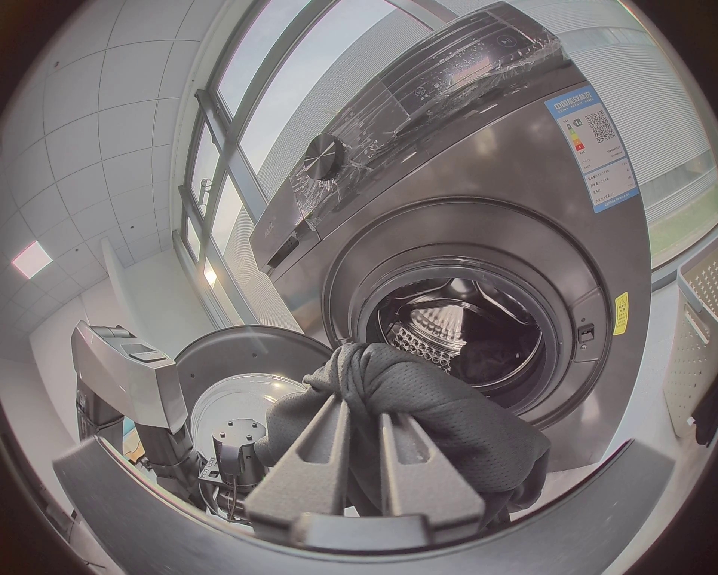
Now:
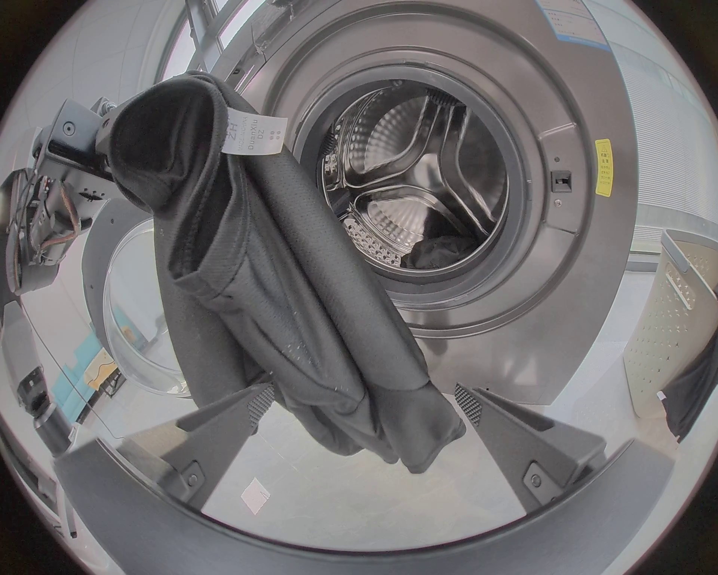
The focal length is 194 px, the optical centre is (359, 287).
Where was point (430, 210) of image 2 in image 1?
[467, 311]
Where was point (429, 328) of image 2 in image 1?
hidden
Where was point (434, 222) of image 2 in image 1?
[475, 323]
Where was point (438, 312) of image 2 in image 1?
hidden
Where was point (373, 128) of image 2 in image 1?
hidden
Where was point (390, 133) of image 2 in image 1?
hidden
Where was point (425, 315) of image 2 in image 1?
hidden
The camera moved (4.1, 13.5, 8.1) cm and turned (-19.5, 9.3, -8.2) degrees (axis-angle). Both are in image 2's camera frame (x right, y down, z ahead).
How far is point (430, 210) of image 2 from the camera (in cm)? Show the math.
Match in image 1: (467, 311)
Lens distortion: too large to triangulate
Depth by eye ≈ 47.7 cm
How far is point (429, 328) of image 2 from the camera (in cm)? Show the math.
Match in image 1: hidden, so can't triangulate
Depth by eye ≈ 32.9 cm
